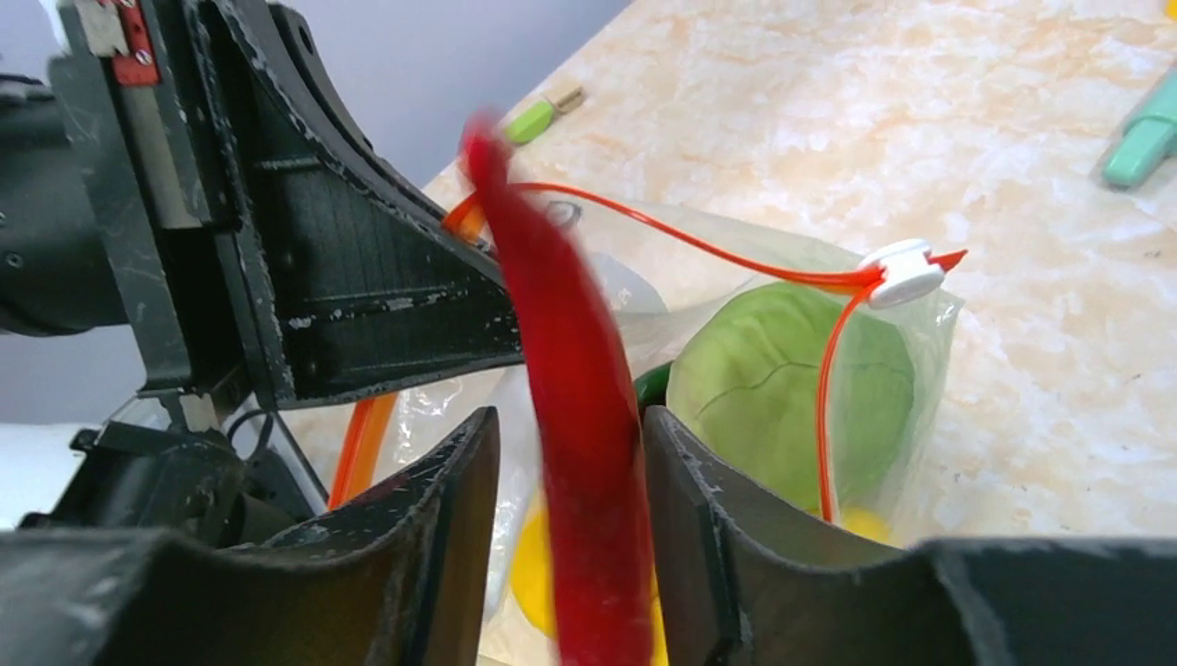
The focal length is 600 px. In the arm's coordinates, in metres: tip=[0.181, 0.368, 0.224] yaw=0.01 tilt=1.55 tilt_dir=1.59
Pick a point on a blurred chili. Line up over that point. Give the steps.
Blurred chili: pixel (555, 319)
Going straight down, the gripper lands at: (720, 622)
Offset right in the picture ≈ 0.008 m, ignoring height (the point only appears left of the landing spot because of the viewpoint)
Offset up in the picture ≈ 0.005 m
Picture right, in the arm's axes = (cos(yaw), sin(yaw)) = (cos(0.01), sin(0.01)) = (1.000, 0.010)
Picture up, in the arm's axes = (-sin(yaw), cos(yaw)) = (-0.010, 1.000)
Move = offset right · picture right + offset up · picture up = 0.008 · (1.000, 0.010) + 0.005 · (-0.010, 1.000) = (0.008, 0.005) m
Target = tip + move = (0.181, 0.368) + (0.008, 0.005) = (0.189, 0.373) m
Distance to move = √(0.008² + 0.005²) = 0.009 m
Lined up already (within 0.02 m)? 0.009 < 0.02, so yes
